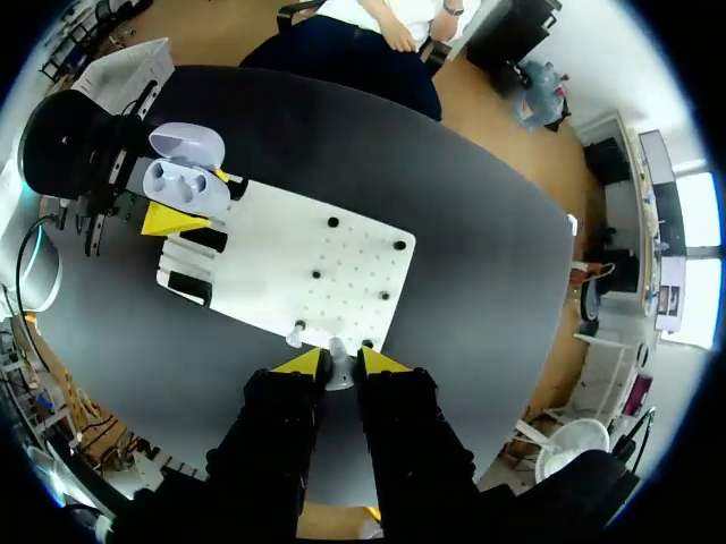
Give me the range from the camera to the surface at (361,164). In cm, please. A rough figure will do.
approximately 28 cm
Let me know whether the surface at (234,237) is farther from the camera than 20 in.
no
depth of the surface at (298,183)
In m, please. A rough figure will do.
approximately 0.27 m
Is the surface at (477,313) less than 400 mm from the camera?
yes
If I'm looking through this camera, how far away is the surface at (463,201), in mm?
approximately 299 mm
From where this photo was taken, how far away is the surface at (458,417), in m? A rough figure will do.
approximately 0.30 m
